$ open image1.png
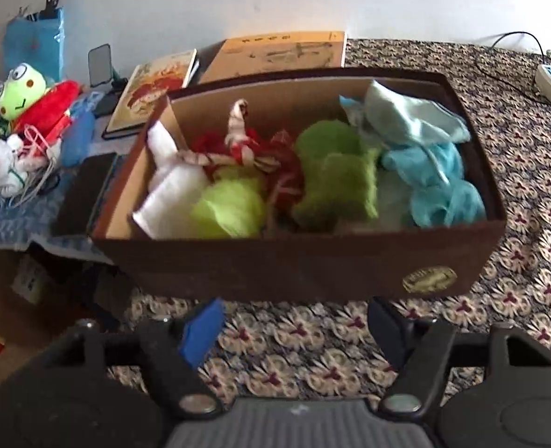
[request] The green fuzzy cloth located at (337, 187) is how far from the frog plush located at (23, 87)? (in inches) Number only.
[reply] 29.1
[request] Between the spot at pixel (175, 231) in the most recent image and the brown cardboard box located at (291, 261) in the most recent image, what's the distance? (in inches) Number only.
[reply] 5.1
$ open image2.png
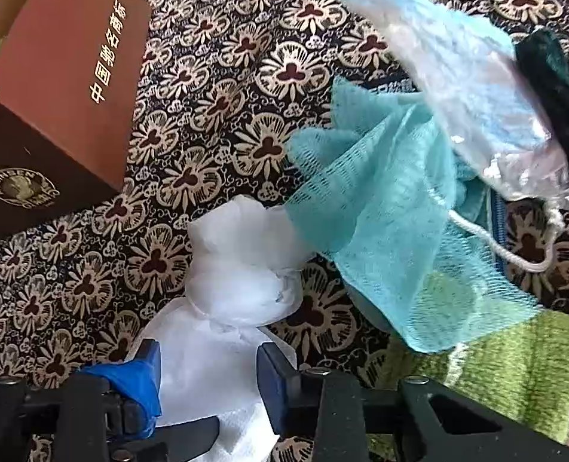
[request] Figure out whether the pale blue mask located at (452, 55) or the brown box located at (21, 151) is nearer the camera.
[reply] pale blue mask
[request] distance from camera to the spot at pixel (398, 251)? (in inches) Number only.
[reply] 4.6
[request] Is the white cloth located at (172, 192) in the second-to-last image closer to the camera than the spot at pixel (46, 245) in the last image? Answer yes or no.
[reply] no
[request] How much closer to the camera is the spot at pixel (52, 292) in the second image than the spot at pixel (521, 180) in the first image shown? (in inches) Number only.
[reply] 3.7
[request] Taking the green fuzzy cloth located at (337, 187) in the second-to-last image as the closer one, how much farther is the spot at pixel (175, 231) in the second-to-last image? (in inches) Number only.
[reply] 2.8
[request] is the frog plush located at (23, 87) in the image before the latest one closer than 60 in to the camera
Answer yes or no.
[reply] yes
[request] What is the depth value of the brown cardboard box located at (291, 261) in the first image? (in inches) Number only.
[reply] 9.7
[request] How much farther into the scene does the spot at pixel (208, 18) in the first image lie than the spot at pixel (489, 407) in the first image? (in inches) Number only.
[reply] 23.0
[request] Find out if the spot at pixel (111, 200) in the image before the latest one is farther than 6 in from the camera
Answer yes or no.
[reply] yes
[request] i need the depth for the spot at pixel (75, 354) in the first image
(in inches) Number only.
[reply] 3.1
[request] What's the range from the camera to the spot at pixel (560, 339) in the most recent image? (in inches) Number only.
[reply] 4.7
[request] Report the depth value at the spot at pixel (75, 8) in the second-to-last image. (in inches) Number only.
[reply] 24.2
